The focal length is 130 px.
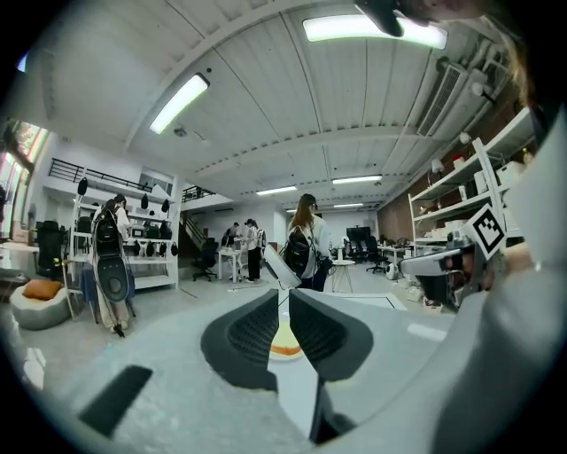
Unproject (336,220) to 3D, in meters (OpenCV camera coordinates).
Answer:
(2.171, -0.103, 5.208)

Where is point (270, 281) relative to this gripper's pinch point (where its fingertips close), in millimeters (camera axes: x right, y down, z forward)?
(-326, 1493, 3228)

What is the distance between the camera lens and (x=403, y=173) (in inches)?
119.23

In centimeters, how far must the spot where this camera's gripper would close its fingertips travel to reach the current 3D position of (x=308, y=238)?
105.1

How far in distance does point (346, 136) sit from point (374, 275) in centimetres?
373.0

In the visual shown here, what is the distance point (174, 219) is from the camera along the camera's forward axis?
2.626 metres

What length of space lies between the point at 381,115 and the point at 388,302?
2.517 m

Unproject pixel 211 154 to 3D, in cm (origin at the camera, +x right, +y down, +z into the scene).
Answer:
(-159.3, -152.2, 258.9)

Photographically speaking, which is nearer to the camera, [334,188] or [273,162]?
[273,162]

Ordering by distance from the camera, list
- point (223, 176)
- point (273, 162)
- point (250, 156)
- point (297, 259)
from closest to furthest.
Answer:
point (297, 259)
point (250, 156)
point (273, 162)
point (223, 176)

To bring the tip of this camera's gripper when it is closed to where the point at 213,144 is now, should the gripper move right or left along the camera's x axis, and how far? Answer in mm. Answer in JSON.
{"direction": "left", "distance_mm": 1394}

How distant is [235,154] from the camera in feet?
8.787

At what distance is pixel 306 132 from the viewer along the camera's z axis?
6.810 ft

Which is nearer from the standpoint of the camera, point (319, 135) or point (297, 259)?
point (297, 259)

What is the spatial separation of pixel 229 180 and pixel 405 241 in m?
5.748

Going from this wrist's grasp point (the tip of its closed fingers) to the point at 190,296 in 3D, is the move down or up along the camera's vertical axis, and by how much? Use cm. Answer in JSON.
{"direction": "down", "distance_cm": 136.3}

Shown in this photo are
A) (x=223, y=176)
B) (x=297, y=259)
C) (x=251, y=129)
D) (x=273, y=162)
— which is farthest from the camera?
(x=223, y=176)

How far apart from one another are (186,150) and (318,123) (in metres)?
2.701

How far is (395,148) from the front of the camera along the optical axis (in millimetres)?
2108

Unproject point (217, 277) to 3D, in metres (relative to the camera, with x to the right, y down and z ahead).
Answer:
(-1.857, 1.547, 3.434)

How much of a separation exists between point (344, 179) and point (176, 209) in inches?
162.24

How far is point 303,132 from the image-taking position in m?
2.085

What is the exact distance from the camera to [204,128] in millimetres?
1824

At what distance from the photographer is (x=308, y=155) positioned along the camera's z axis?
2754 mm

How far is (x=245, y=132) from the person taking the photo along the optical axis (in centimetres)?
205.9

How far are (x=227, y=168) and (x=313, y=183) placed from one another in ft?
8.633

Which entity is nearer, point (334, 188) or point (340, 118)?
point (340, 118)
